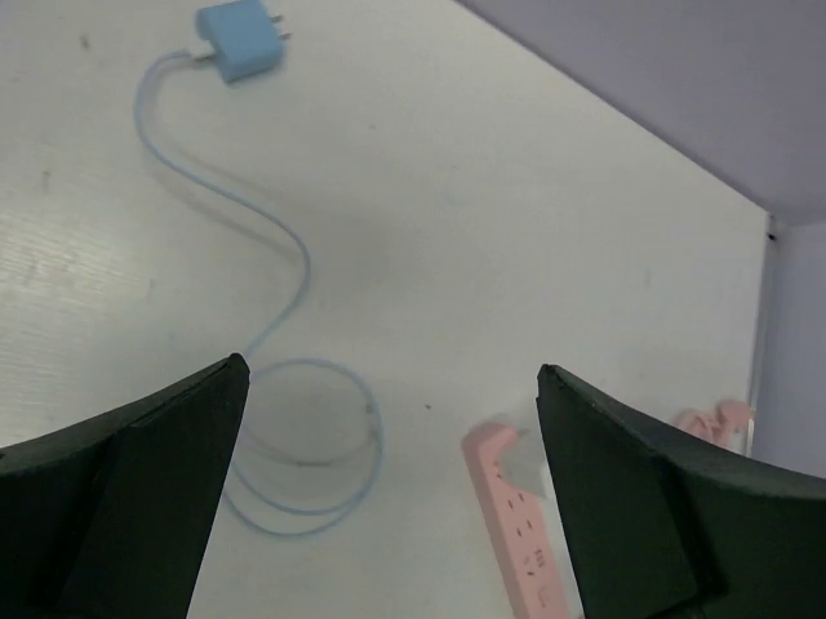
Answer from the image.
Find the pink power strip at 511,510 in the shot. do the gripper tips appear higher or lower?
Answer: higher
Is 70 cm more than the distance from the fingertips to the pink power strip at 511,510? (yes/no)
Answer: yes
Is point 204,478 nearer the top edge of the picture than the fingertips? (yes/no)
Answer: no
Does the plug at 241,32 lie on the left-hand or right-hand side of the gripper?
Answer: left
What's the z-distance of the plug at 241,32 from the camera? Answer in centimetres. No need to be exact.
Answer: 33
